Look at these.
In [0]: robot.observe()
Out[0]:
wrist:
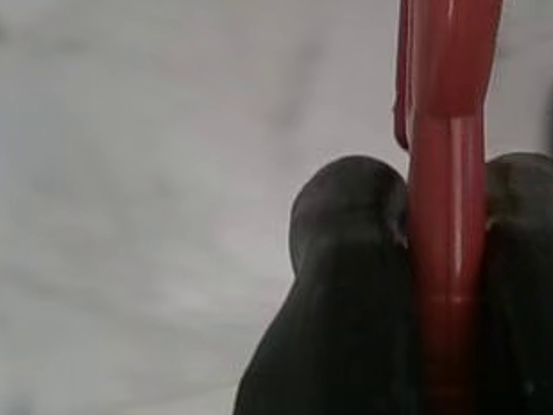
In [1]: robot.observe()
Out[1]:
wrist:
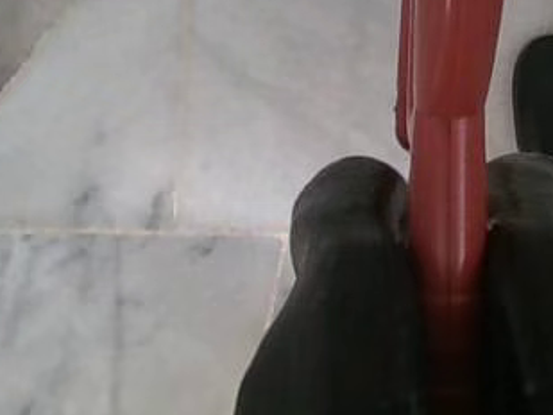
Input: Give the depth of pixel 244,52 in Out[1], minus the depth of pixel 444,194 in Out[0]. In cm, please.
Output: 58.0 centimeters
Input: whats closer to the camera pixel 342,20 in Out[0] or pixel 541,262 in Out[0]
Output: pixel 541,262 in Out[0]
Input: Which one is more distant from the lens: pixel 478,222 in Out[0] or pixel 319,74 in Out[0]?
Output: pixel 319,74 in Out[0]
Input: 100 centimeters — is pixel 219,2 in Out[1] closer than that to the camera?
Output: yes
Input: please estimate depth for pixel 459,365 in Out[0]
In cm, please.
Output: 7.1 centimeters
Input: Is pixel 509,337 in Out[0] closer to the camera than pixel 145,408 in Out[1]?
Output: yes
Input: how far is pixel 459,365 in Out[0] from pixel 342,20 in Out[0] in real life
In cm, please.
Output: 55.3 centimeters
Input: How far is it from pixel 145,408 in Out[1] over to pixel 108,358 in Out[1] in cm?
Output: 6.2 centimeters
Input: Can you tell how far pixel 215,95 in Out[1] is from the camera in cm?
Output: 66.5 centimeters
